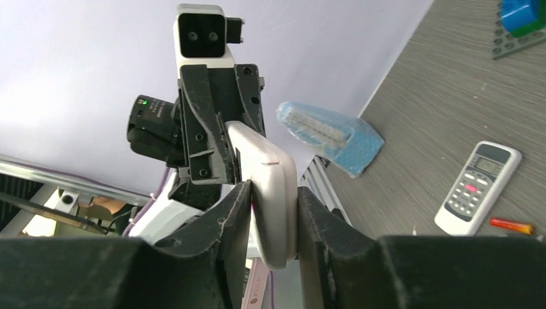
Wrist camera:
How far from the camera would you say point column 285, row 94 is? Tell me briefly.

73.3 cm.

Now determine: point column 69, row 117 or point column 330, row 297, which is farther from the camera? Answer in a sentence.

The farther one is point column 69, row 117.

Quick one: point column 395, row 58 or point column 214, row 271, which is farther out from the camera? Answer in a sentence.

It would be point column 395, row 58.

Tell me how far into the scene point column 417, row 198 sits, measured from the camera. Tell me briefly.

Approximately 47.1 cm.

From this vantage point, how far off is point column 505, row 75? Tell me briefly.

Looks like 40.1 cm.

